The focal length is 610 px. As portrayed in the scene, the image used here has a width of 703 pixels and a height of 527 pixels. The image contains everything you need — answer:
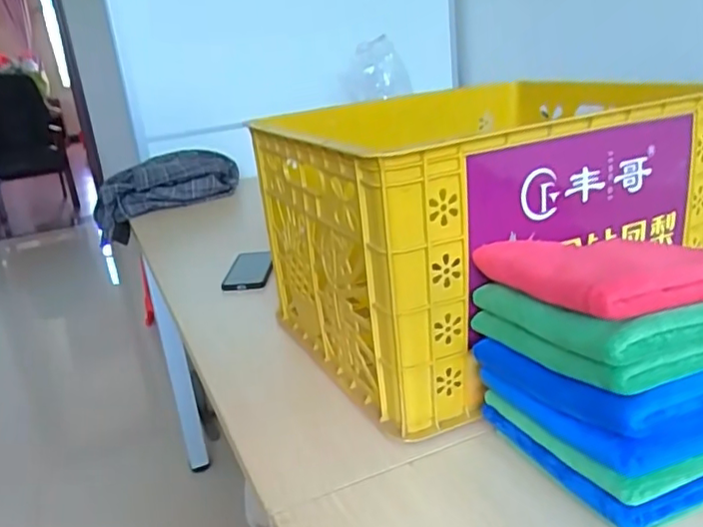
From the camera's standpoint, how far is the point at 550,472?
514 millimetres

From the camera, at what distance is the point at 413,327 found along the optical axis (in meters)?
0.57

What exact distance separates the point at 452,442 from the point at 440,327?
0.12 metres

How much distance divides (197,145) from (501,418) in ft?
6.07

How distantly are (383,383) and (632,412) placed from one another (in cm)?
24.7

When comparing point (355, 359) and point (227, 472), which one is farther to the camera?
point (227, 472)

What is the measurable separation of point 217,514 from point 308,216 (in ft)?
5.50

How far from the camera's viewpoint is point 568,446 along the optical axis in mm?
485

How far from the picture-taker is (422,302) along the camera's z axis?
56.5 cm

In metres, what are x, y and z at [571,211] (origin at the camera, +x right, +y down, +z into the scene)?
(0.221, -0.053, 0.618)

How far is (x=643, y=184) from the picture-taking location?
2.155ft

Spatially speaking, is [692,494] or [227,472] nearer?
[692,494]

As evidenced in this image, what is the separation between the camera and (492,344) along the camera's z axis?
555mm

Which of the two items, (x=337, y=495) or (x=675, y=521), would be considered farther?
(x=337, y=495)

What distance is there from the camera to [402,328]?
573 mm

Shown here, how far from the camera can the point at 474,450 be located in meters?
0.58

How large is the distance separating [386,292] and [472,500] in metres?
0.19

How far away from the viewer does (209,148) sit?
2.19m

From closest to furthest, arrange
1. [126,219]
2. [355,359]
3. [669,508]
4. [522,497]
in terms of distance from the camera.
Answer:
[669,508], [522,497], [355,359], [126,219]

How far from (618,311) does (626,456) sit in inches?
3.96

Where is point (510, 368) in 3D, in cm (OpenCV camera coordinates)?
(13.9, 9.2, 53.9)

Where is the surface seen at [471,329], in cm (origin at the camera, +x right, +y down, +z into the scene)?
(11.4, 6.3, 58.5)

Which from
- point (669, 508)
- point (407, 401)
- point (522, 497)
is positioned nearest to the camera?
point (669, 508)
